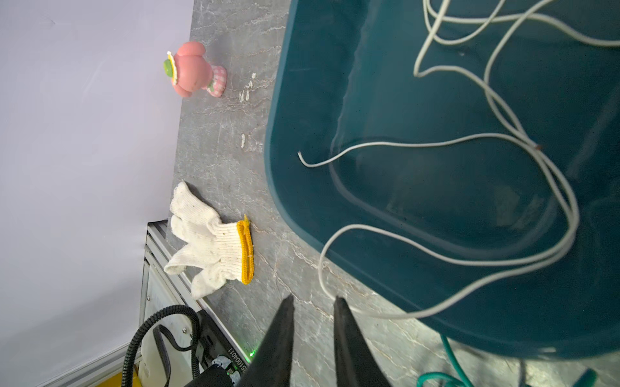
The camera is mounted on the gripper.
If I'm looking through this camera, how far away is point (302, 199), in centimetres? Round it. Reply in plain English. The camera is separated from point (302, 199) by 15 cm.
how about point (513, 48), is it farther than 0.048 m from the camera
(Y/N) Y
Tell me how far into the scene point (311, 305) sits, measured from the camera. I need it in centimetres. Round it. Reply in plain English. In this image, the depth of point (311, 305) is roughly 21 cm.
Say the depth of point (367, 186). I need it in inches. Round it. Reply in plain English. The range from the camera to point (367, 186) is 7 in.
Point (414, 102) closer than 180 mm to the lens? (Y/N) Y
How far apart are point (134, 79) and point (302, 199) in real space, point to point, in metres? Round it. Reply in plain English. Going straight from point (134, 79) to point (302, 199) covers 0.37 m.
